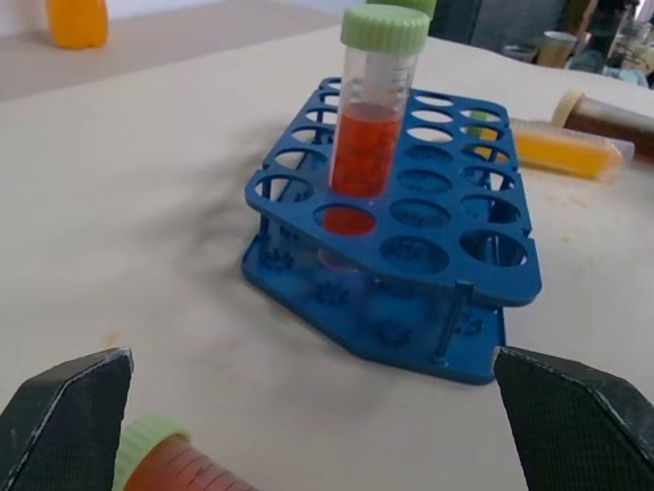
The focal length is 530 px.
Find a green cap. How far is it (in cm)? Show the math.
Location: (374, 27)
Endpoints: (342, 23), (428, 34)
Span in the image = sqrt((428 - 342)^2 + (34 - 23)^2) = 87 px
True span ≈ 3.3 cm
Depth = focal length * true span / span in the image = 530 * 3.3 / 87 = 20.1 cm
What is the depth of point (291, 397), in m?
0.205
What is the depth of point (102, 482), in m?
0.085
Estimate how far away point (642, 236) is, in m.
0.325
